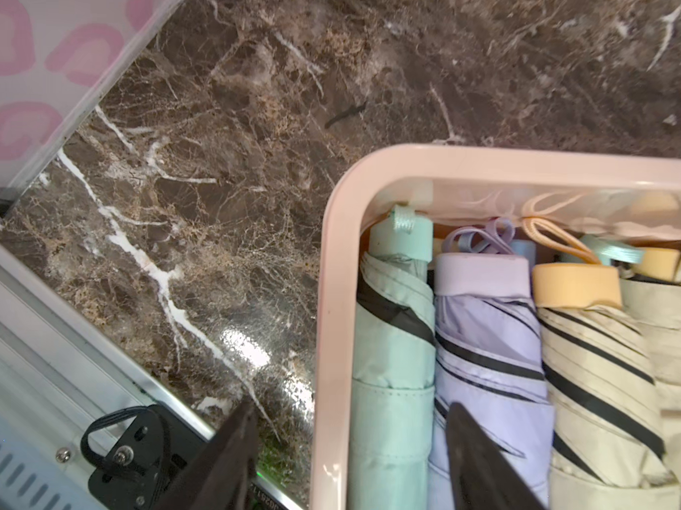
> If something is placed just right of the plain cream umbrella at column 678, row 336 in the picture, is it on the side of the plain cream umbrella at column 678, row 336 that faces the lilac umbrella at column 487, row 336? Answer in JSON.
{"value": "no"}
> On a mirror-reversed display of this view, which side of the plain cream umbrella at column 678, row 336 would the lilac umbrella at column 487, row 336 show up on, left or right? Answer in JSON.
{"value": "right"}
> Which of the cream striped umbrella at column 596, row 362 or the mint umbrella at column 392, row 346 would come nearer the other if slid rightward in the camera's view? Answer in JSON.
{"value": "the mint umbrella"}
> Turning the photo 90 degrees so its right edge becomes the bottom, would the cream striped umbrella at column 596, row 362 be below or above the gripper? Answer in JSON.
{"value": "below"}
